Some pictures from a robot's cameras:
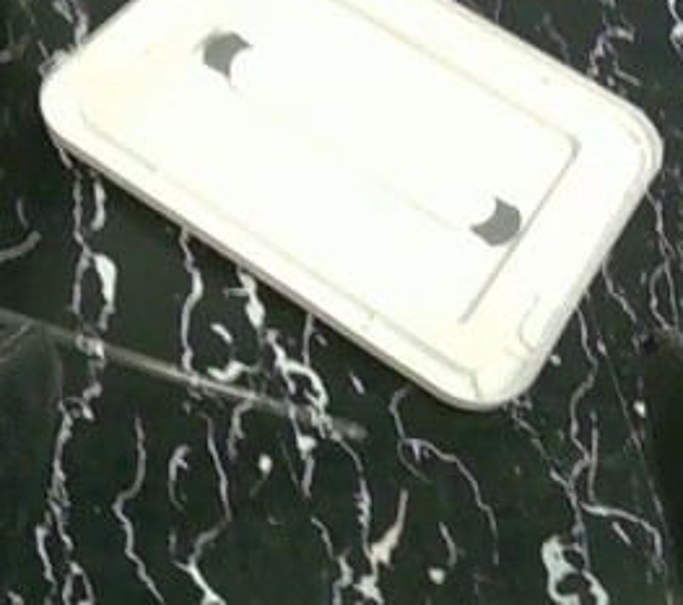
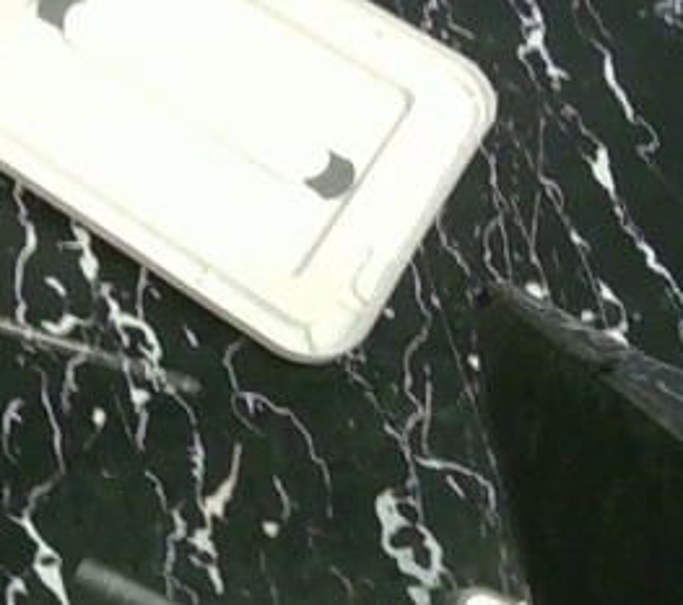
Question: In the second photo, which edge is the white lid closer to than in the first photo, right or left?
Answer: left

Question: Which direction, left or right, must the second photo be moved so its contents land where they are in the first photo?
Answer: right

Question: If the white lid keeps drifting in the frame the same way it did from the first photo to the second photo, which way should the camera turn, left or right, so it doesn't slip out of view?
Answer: left

